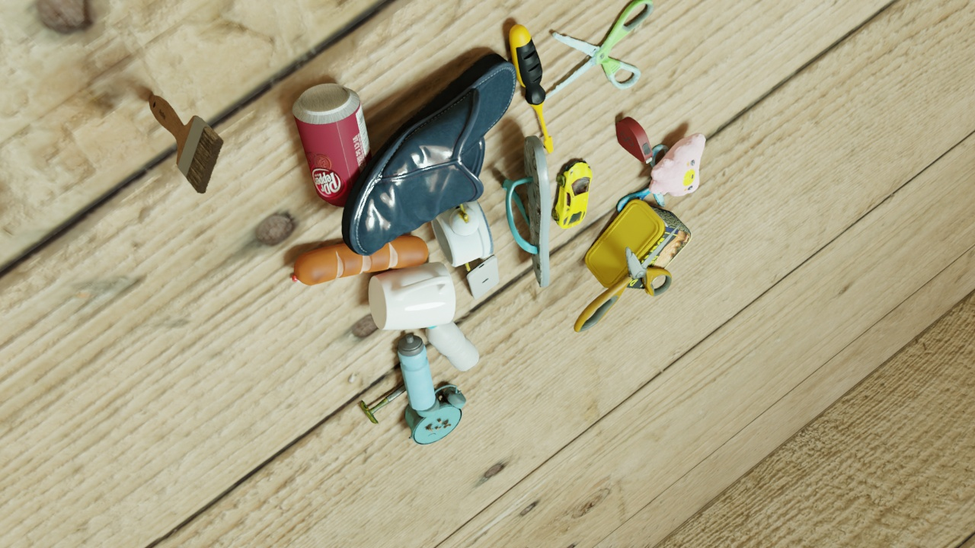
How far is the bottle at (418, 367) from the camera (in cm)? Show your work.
Edges: (407, 334), (425, 411)
Actual size across the view ≈ 11.3 cm
Apparent size = sqrt((425 - 407)^2 + (411 - 334)^2) = 79 px
Focal length ≈ 700 px
Depth = focal length * actual size / apparent size = 700 * 11.3 / 79 = 100.1 cm
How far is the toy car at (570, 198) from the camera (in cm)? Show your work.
Edges: (577, 158), (566, 229)
Actual size across the view ≈ 9.9 cm
Apparent size = sqrt((577 - 566)^2 + (229 - 158)^2) = 72 px
Depth = focal length * actual size / apparent size = 700 * 9.9 / 72 = 96.2 cm
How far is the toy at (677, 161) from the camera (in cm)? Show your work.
Edges: (683, 137), (683, 196)
Actual size across the view ≈ 8.5 cm
Apparent size = 196 - 137 = 59 px
Depth = focal length * actual size / apparent size = 700 * 8.5 / 59 = 100.8 cm
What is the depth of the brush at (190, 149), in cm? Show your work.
Edges: (157, 95), (203, 193)
Actual size across the view ≈ 8.6 cm
Apparent size = sqrt((203 - 157)^2 + (193 - 95)^2) = 108 px
Depth = focal length * actual size / apparent size = 700 * 8.6 / 108 = 55.7 cm
